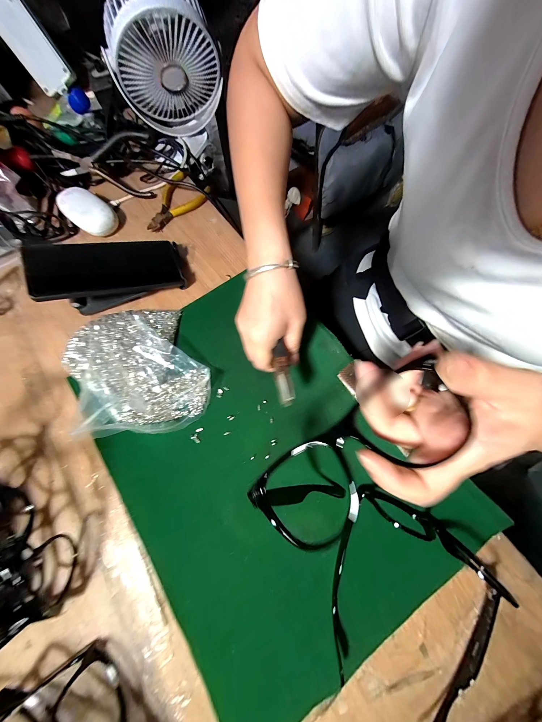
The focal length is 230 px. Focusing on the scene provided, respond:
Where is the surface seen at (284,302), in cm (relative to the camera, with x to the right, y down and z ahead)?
(1.3, -5.4, 21.2)

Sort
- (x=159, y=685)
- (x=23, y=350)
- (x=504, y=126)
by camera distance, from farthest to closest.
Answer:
(x=23, y=350)
(x=159, y=685)
(x=504, y=126)

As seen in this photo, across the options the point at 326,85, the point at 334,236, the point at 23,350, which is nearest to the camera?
the point at 326,85

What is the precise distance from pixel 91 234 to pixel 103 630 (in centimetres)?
49.0

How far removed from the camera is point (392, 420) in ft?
0.466

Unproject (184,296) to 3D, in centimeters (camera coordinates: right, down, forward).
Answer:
(-12.5, -9.3, 33.4)

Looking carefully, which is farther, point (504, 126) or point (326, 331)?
point (326, 331)

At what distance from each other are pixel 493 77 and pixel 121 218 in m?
0.442

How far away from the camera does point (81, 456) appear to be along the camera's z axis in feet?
0.887

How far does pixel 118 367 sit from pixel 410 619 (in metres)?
0.403

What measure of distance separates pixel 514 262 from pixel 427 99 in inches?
4.92

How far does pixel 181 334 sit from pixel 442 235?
0.292 meters

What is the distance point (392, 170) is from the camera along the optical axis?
1091 mm

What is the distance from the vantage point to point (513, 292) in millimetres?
163

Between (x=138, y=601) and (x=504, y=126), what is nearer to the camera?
(x=504, y=126)

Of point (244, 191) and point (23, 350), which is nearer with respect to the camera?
point (244, 191)

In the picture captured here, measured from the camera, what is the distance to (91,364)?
0.877 feet

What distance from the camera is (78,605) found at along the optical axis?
23.2 cm

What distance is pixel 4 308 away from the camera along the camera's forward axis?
1.096 feet

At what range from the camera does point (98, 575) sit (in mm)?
239

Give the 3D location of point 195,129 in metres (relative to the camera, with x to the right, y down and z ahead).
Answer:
(-0.135, -0.414, 0.410)

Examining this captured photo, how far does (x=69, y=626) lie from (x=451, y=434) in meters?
0.388

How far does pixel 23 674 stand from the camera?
217 millimetres
